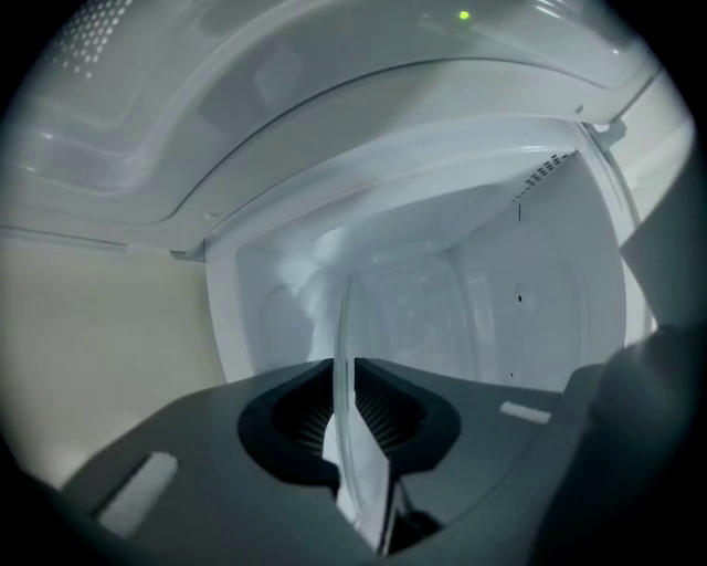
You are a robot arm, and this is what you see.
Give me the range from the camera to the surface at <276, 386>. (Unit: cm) 6.6
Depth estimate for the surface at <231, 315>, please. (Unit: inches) 2.9
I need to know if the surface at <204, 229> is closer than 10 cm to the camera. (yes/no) yes
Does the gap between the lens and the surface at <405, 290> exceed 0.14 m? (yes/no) yes
